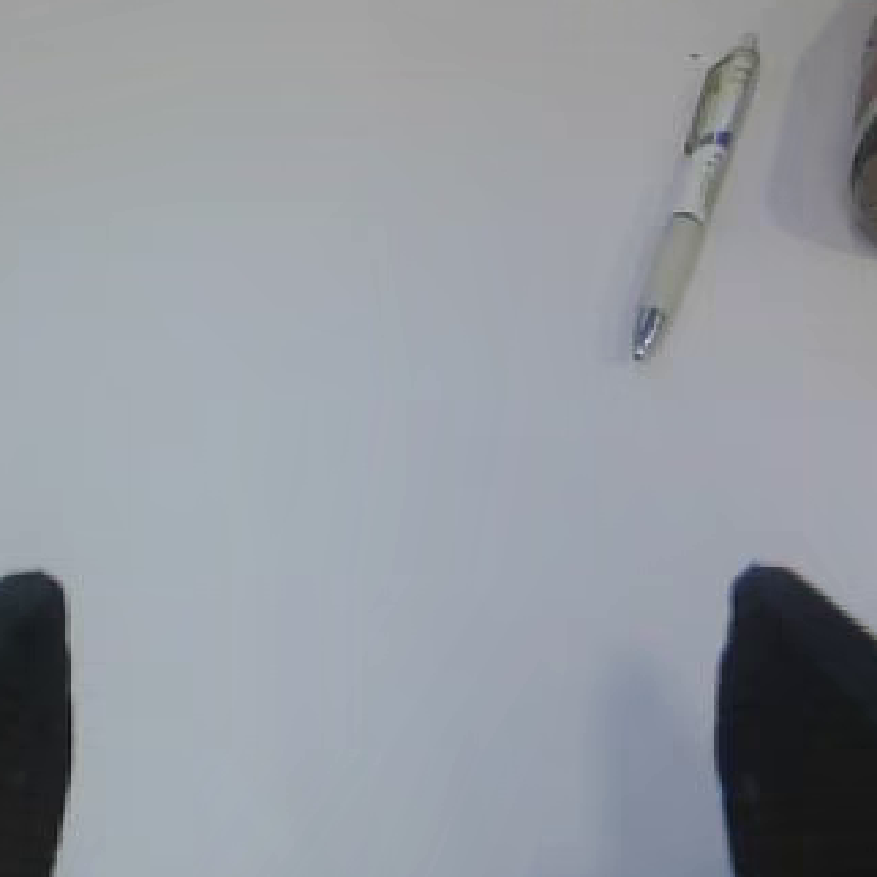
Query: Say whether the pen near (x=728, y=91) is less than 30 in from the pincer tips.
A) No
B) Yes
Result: B
